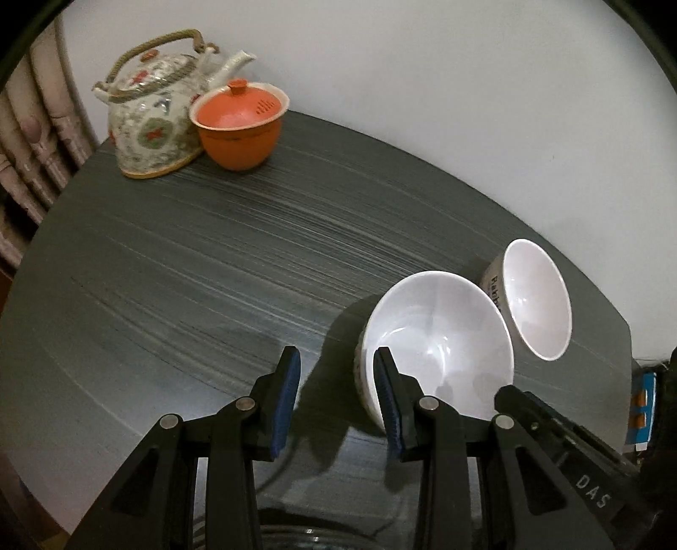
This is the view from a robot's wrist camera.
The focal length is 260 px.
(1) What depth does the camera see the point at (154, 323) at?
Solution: ~151 mm
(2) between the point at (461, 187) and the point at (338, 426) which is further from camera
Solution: the point at (461, 187)
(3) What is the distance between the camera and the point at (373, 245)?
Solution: ~216 mm
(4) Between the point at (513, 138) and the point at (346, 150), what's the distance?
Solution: ~195 mm
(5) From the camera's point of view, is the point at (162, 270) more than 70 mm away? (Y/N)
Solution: Y
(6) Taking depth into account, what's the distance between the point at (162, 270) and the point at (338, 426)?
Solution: ~173 mm
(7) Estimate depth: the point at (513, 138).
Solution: ~209 mm
